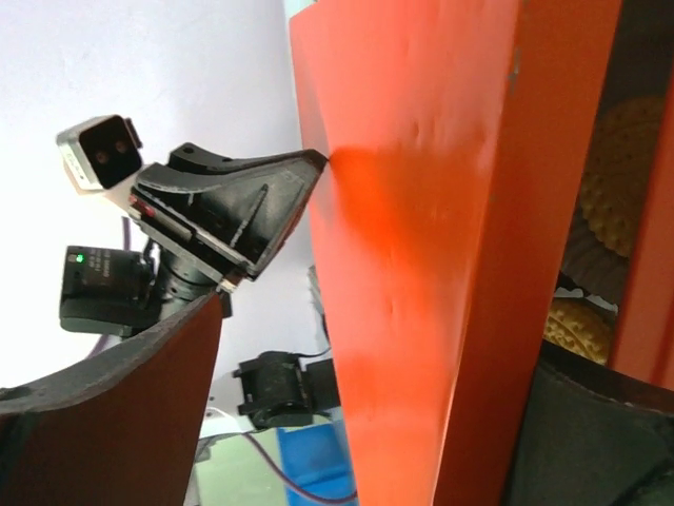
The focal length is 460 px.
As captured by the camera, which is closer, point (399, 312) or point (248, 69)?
point (399, 312)

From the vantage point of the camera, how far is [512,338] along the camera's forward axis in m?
0.089

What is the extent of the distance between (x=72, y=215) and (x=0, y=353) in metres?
0.275

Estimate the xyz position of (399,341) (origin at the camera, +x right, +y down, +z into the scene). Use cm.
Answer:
(1.9, 2.6, 13.4)

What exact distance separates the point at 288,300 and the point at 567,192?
83.0cm

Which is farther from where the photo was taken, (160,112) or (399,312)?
(160,112)

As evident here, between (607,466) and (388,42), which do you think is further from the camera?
(388,42)

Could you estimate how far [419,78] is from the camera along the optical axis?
0.112 m

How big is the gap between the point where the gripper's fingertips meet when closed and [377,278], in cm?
2.0

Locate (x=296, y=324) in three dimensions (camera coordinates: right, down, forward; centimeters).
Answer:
(-8.1, 14.2, 91.0)

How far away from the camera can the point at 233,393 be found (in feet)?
1.773

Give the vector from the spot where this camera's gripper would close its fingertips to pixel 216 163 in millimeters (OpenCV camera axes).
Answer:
(-83, -79, 166)

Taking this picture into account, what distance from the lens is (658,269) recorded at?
11.3 centimetres

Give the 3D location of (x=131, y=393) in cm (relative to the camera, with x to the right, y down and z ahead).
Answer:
(-3.9, 2.6, 8.5)

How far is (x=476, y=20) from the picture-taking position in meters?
0.081

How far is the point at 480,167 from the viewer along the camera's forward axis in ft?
0.266

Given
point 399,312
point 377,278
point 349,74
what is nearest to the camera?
point 399,312

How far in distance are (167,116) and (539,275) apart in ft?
2.461

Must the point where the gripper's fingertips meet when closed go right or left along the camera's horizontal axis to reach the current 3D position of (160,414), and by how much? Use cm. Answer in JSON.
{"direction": "left", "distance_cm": 3.9}

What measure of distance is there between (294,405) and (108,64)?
0.571 metres

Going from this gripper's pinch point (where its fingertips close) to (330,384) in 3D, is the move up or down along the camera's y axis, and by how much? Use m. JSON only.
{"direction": "down", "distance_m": 0.149}

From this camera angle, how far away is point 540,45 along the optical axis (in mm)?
69

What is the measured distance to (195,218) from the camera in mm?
295

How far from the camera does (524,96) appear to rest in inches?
2.85

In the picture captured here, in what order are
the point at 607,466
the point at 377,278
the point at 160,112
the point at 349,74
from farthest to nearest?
the point at 160,112
the point at 349,74
the point at 377,278
the point at 607,466

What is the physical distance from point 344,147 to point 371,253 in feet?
0.232
